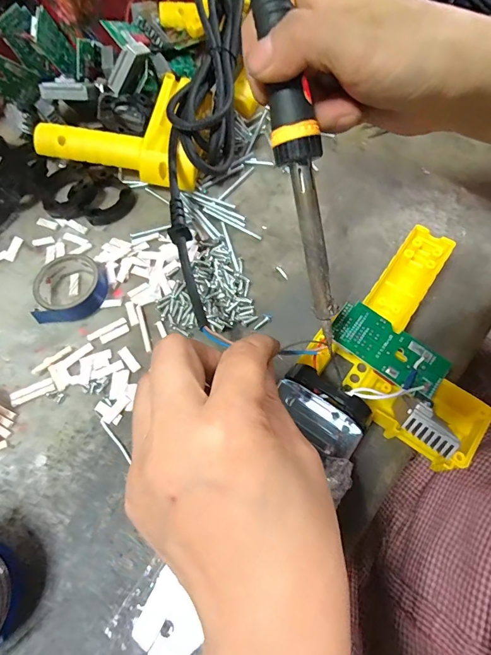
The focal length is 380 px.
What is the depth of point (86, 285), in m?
0.295
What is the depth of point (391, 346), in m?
0.245
